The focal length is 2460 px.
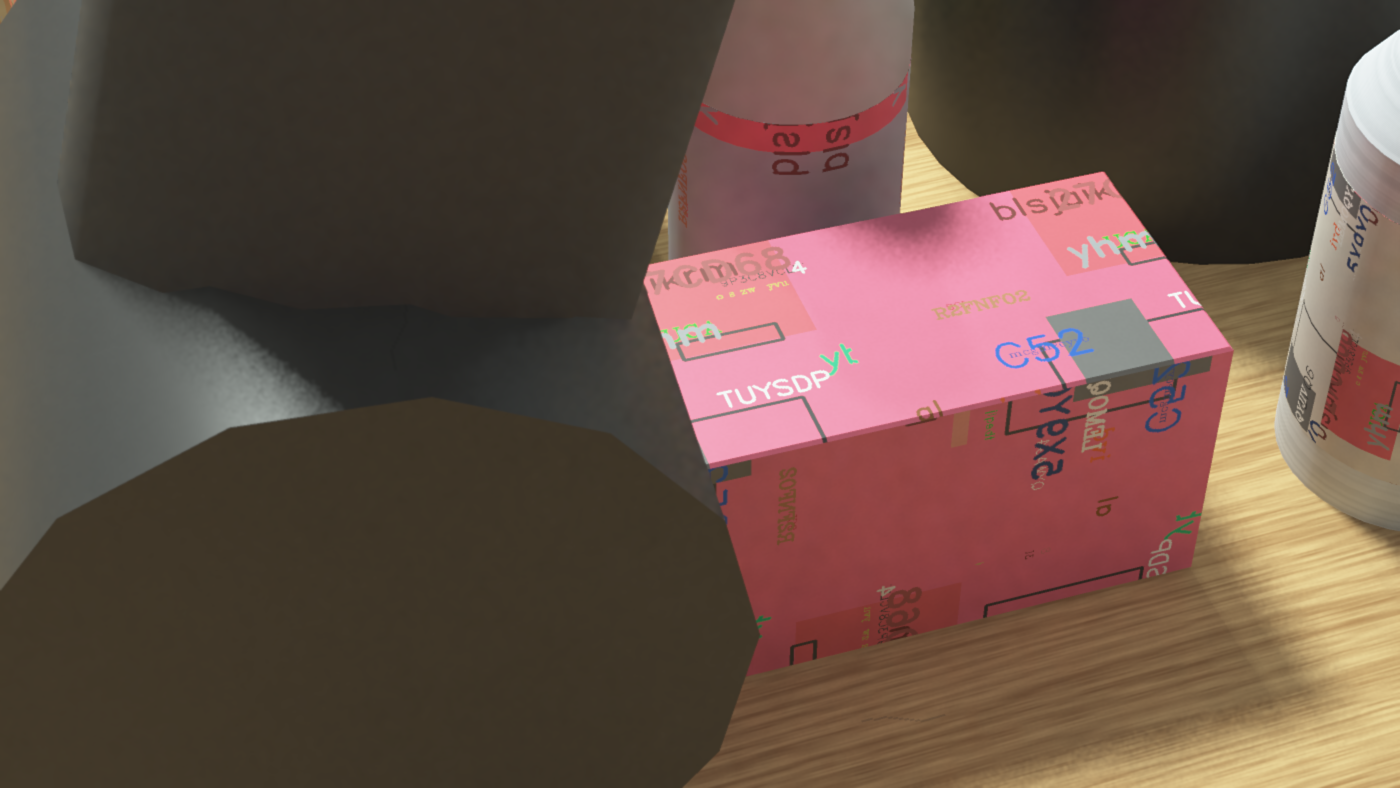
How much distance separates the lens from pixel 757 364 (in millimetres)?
542

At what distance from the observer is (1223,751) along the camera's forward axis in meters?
0.55

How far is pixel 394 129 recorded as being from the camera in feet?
0.95

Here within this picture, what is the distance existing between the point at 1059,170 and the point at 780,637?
179mm

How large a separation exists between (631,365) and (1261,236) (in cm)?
38.3

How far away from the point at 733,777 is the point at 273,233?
0.902 feet

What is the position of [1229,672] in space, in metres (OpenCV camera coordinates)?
(0.123, 0.064, 0.570)

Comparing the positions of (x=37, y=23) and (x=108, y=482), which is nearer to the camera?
(x=108, y=482)

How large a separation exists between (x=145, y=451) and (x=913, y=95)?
1.496 feet

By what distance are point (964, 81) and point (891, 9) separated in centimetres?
10.7

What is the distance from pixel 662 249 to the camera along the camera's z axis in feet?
2.24

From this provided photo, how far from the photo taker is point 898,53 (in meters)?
0.58

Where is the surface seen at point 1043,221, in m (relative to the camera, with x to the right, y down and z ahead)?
(0.081, -0.041, 0.579)

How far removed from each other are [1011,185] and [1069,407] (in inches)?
6.23

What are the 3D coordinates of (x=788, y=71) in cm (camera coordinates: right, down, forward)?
(2.1, -7.5, 57.1)

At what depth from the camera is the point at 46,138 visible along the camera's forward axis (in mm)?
347

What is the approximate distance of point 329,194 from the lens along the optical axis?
0.29 metres

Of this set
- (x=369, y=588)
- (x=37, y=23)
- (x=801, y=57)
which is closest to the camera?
(x=369, y=588)

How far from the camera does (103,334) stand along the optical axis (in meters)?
0.31

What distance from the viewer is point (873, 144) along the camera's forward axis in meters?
0.59

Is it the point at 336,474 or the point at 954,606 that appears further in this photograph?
the point at 954,606

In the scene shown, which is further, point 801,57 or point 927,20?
point 927,20

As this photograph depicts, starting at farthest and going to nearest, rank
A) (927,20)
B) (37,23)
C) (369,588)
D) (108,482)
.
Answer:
(927,20), (37,23), (369,588), (108,482)
